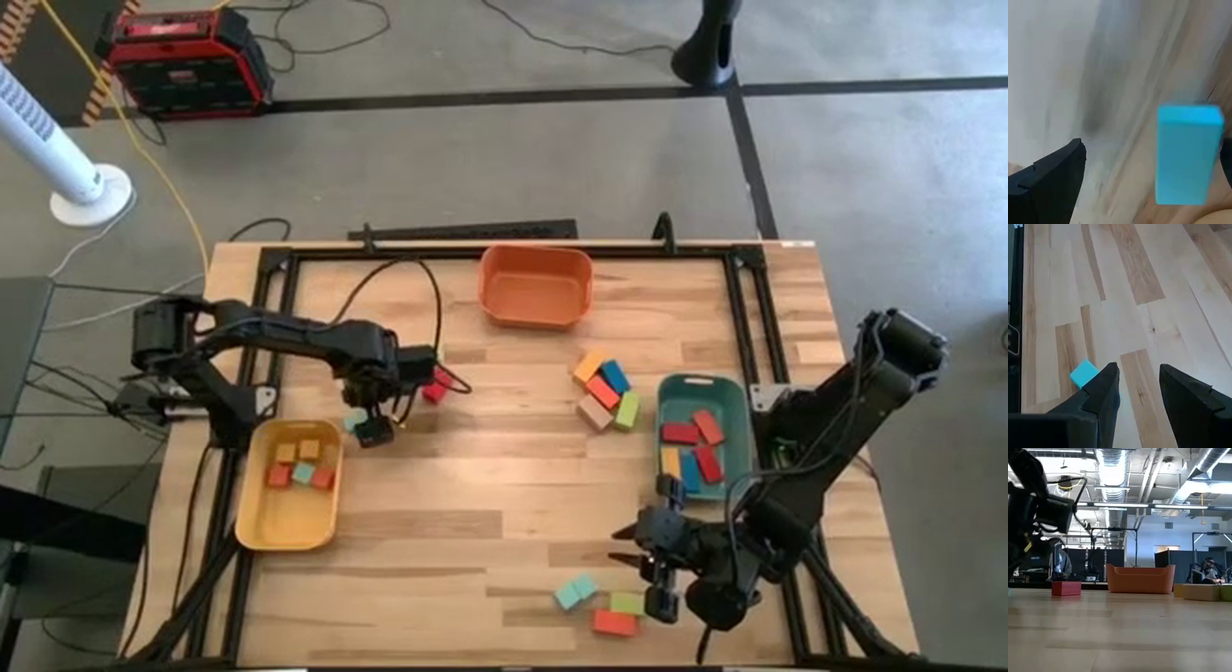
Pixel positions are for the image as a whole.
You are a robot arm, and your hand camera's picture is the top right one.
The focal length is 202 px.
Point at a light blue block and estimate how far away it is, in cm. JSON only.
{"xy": [1188, 153], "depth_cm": 9.7}
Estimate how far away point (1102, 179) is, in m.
0.14
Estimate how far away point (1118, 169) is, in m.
0.13
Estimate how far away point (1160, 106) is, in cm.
10.2
